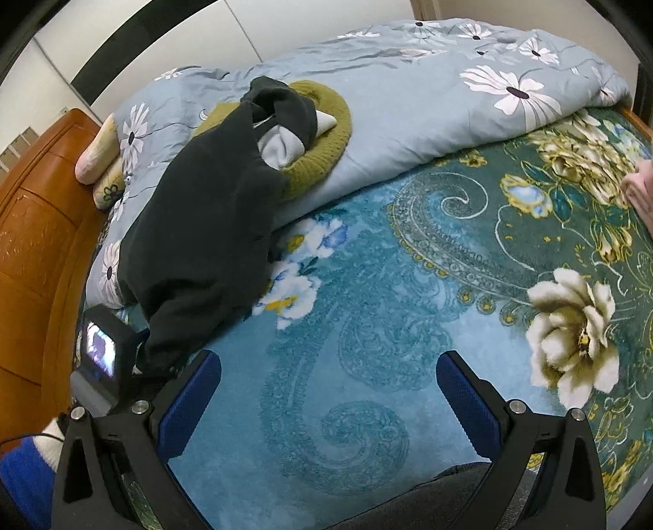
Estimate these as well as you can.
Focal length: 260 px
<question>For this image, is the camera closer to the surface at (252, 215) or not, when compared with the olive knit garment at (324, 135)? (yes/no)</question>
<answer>yes</answer>
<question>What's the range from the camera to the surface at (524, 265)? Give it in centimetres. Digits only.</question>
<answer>22.7</answer>
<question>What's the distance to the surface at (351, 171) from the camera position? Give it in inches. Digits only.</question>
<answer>13.3</answer>
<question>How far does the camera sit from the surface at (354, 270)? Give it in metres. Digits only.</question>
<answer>0.304</answer>
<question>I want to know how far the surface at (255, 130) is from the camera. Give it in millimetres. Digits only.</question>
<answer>302</answer>
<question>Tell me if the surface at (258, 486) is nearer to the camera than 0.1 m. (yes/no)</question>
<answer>no</answer>
